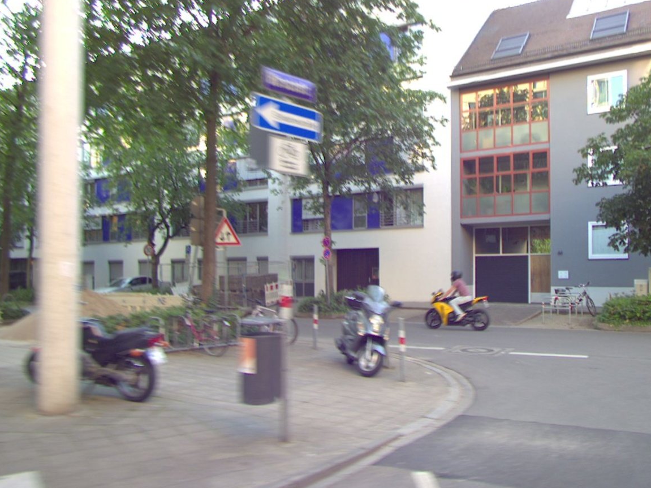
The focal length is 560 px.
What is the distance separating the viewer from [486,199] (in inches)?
990

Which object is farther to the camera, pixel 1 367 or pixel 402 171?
pixel 402 171

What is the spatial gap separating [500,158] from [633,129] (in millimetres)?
10732

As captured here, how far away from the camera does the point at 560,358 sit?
9.84 m

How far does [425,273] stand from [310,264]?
889cm

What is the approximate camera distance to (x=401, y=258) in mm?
27254

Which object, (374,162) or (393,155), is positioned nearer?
(393,155)

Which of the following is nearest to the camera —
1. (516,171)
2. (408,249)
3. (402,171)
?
(402,171)

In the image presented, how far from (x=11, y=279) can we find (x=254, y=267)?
1882 centimetres

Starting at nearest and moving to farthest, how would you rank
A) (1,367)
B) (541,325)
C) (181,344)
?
(1,367)
(181,344)
(541,325)

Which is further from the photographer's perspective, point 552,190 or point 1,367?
point 552,190

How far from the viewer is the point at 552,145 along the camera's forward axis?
77.2 ft

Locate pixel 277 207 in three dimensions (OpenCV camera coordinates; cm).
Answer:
(-264, -197, 3169)

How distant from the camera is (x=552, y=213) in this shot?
23.5 m

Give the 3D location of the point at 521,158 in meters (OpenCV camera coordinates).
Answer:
(9.27, -3.89, 26.13)

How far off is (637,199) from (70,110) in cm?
1579

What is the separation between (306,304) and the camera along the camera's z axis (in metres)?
22.5

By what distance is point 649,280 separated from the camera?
18.5 metres

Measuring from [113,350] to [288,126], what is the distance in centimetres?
345

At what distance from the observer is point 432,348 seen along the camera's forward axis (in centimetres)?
1170

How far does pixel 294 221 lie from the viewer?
31098 mm

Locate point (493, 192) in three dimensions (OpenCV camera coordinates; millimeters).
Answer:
(7558, -2228, 24940)

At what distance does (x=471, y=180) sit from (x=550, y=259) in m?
5.04
